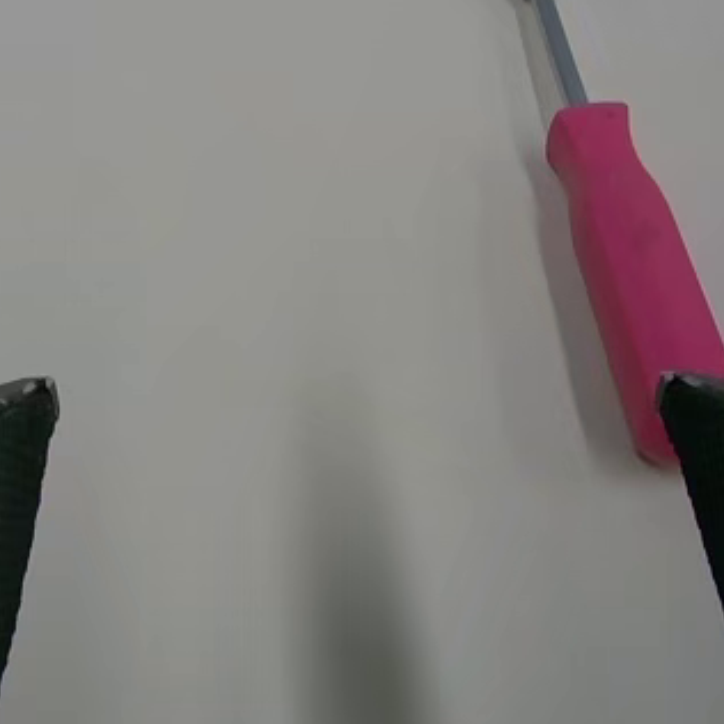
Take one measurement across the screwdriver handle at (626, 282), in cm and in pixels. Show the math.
Physical size ≈ 2.0 cm
Opposite edges: (590, 295), (690, 261)
Size in pixels = √((690 − 590)² + (295 − 261)²) = 106 px
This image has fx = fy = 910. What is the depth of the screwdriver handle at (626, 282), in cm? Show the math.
Depth = focal length × physical size / size in pixels = 910 × 2.0 / 106 = 17.2 cm
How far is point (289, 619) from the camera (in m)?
0.17
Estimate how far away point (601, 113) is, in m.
0.20
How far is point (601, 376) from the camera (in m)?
0.19
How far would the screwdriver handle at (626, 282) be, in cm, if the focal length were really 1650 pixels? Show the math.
Depth = focal length × physical size / size in pixels = 1650 × 2.0 / 106 = 31.1 cm
